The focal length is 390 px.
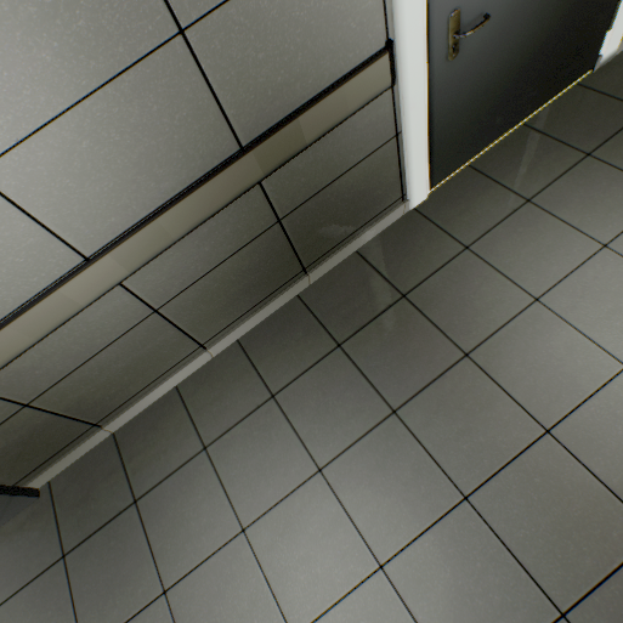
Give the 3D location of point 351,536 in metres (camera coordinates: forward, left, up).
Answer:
(1.91, -0.19, -1.08)

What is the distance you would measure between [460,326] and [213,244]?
143 centimetres

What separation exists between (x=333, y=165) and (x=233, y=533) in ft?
6.56

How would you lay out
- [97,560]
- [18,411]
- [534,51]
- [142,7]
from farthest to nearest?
[534,51]
[97,560]
[18,411]
[142,7]

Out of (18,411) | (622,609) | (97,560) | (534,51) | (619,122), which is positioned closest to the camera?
(622,609)

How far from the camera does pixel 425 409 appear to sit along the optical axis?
2.08 m

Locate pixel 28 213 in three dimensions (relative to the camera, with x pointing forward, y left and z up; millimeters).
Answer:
(1358, 1026, 358)

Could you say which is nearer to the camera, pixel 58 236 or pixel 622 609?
pixel 58 236

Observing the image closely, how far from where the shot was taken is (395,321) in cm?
235

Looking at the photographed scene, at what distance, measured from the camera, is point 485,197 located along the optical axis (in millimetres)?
2581

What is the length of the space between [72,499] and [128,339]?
116 cm

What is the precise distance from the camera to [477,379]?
6.83 feet

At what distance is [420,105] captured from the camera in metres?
2.07

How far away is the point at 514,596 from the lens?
1.67m

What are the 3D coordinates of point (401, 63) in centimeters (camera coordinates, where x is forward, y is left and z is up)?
(181, -42, 117)

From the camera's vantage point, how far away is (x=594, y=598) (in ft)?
5.27

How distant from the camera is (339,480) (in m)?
2.03

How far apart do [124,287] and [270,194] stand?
2.75ft

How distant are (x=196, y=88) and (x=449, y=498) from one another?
2067 mm

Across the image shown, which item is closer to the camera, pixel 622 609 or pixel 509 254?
pixel 622 609

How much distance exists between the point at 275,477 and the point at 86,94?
192 cm

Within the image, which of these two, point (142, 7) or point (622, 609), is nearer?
point (142, 7)

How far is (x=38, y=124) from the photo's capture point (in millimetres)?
1199
